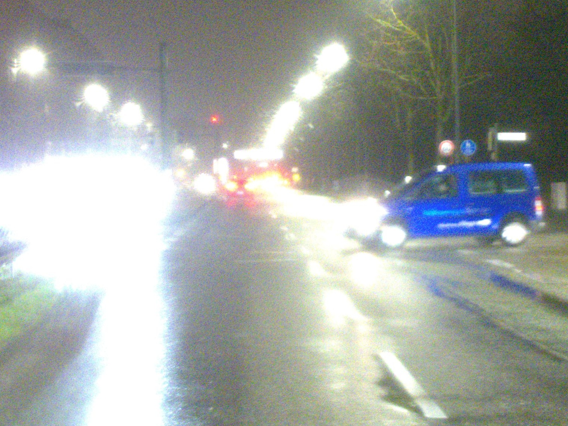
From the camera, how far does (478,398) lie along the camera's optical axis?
30.4 ft

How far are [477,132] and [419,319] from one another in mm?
38954

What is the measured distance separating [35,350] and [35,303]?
2.30m

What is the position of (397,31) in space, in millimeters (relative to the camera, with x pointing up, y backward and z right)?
(8988, -64481, 5643)

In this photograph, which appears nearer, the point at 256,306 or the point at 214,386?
the point at 214,386

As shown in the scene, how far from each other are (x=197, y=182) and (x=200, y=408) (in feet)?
110

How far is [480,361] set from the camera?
1120 cm

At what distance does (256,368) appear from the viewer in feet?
35.4

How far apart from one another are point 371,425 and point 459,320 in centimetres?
613

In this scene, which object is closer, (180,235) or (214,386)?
(214,386)

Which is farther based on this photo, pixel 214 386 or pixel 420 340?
pixel 420 340

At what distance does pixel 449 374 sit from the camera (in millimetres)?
10502

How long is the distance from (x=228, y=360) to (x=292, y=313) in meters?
4.02

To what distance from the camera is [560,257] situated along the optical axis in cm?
2425

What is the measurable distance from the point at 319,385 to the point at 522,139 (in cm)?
3736

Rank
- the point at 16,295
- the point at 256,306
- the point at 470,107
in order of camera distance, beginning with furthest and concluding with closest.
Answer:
the point at 470,107 > the point at 256,306 > the point at 16,295

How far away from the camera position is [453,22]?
56.6 m

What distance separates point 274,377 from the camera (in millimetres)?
10275

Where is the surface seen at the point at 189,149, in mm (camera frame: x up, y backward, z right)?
(2062, -42181, -3096)

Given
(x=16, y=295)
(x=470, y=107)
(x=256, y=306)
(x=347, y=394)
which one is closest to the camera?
(x=347, y=394)

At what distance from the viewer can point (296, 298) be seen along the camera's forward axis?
1701 centimetres

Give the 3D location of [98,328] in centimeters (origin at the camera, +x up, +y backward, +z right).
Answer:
(-120, -1352, -195)

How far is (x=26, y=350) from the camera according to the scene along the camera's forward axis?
11.3 m
